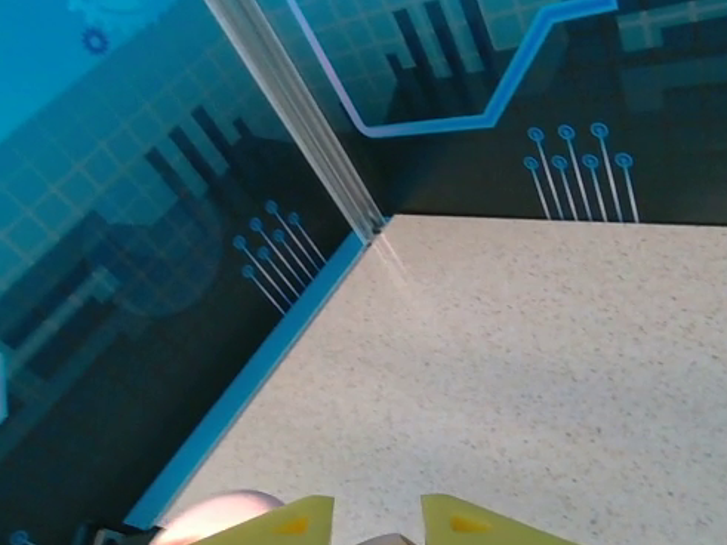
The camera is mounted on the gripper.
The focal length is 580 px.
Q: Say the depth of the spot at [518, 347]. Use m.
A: 0.614 meters
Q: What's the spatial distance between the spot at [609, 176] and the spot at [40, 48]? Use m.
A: 0.634 meters
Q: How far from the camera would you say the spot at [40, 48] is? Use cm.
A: 63.8 centimeters
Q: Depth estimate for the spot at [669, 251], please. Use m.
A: 0.612 meters
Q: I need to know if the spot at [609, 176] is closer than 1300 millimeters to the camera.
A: yes
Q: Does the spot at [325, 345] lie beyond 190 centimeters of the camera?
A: no
